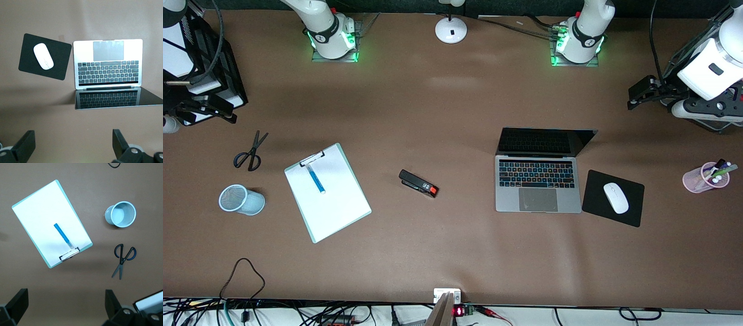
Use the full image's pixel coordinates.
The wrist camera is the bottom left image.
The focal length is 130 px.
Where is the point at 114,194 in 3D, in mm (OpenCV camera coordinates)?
(135, -204, 546)

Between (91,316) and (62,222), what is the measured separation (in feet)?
1.519

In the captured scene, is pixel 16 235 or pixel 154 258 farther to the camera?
pixel 154 258

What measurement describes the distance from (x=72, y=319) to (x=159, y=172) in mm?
749

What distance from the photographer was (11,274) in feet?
1.903

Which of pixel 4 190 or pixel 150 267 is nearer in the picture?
pixel 4 190

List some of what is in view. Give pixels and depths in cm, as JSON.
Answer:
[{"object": "marker", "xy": [62, 235], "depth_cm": 55.0}]

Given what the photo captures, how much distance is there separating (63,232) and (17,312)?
0.445m

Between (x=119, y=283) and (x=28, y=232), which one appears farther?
(x=119, y=283)

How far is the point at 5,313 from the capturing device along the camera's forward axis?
102mm

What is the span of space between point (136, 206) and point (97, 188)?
0.182 metres

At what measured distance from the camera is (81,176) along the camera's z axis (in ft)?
1.735

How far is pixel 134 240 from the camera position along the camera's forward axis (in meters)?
0.581

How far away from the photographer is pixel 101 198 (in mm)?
546

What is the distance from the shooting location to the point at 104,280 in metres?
0.604

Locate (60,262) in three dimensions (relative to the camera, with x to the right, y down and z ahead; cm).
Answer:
(-9.4, 8.0, 57.9)

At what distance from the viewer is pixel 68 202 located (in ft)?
1.775

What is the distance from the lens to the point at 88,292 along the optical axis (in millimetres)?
611
